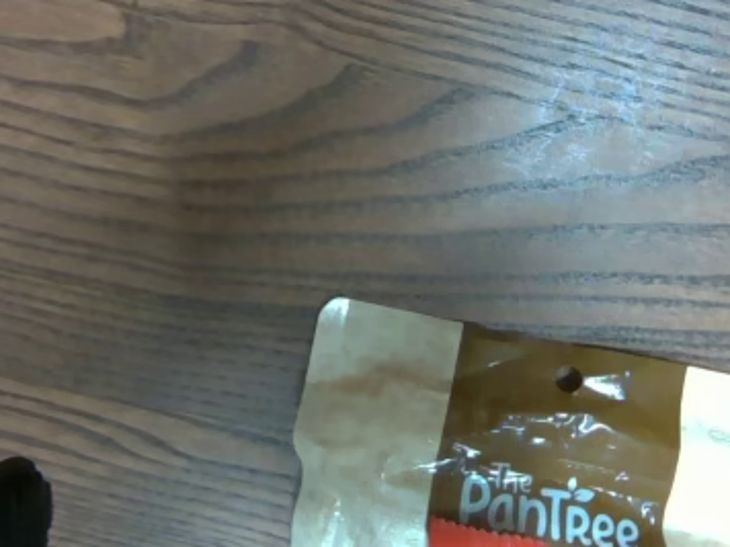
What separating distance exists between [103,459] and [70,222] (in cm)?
8.0

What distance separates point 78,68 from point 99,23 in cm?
1.4

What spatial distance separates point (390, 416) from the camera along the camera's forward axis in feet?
0.648

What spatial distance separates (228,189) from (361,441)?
3.33 inches

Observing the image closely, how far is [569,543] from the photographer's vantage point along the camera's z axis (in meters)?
0.187

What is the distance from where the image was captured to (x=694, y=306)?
196mm

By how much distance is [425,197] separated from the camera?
196mm

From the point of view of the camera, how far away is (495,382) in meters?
0.198

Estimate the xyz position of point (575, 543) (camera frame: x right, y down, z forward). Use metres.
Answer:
(0.060, 0.077, 0.187)

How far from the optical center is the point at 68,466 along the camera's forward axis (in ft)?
0.745

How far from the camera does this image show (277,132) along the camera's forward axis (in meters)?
0.195

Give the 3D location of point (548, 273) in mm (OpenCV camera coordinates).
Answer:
(55, 0, 198)

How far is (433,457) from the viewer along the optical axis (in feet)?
0.636

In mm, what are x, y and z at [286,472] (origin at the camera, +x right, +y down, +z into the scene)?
(-26, 65, 220)

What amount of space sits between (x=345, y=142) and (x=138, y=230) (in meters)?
0.069

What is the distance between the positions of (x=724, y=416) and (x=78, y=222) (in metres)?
0.205

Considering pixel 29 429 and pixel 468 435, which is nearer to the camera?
pixel 468 435

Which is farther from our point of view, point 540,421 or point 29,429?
point 29,429

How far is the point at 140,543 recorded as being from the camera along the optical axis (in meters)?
0.232

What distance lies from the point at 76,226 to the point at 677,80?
7.17 inches
